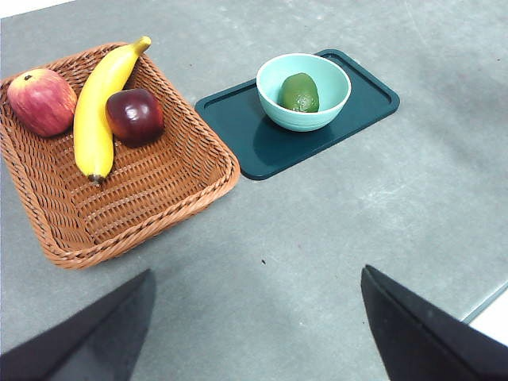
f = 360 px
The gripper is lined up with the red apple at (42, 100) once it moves 244 mm left and 24 mm up.
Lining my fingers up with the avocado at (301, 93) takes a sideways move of 52 mm right.
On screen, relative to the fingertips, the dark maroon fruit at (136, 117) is higher.
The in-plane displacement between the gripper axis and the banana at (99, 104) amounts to 190 mm left and 17 mm up.
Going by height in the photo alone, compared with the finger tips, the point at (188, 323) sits lower.
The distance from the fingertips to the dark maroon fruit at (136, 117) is 335 mm.
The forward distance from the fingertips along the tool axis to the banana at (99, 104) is 331 mm.
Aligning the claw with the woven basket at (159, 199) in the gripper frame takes 114 mm left and 81 mm down.
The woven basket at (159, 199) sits 308 mm from the gripper's fingertips.
